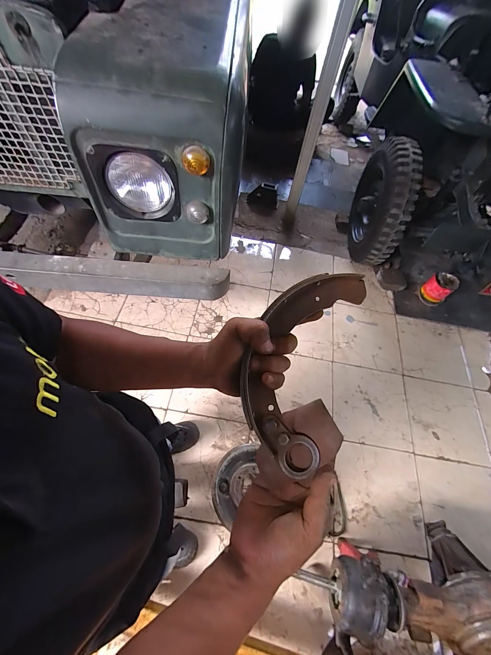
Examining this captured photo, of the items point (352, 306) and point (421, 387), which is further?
point (352, 306)

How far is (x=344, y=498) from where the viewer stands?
3.982 feet

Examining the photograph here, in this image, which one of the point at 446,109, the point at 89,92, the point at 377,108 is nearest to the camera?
the point at 89,92

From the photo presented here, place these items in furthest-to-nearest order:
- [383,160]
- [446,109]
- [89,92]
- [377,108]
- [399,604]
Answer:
[377,108] → [383,160] → [446,109] → [399,604] → [89,92]

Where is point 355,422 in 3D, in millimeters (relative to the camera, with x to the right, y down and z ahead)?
(547, 476, 1362)

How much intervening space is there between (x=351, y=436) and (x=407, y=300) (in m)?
0.97

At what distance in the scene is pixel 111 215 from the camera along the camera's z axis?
2.694ft

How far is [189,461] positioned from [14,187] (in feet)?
4.07

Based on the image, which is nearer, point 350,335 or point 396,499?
point 396,499

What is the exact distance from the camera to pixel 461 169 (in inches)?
50.97

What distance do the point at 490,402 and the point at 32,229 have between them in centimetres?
279.7

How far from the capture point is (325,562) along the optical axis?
110.6cm

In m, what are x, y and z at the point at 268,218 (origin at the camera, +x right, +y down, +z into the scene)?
(0.184, -0.871, 2.183)

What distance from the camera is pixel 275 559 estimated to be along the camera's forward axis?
0.817 ft

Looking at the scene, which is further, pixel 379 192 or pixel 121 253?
pixel 379 192

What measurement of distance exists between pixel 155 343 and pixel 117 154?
0.59 metres

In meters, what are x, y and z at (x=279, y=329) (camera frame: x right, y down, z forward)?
(0.039, 0.002, 0.310)

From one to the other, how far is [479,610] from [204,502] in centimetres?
90.5

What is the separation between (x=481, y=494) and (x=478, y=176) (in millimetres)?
1447

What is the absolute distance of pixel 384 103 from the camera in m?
1.66

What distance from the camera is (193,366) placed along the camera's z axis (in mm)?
308

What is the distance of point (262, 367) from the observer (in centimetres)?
29.4

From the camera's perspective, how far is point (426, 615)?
77.5cm
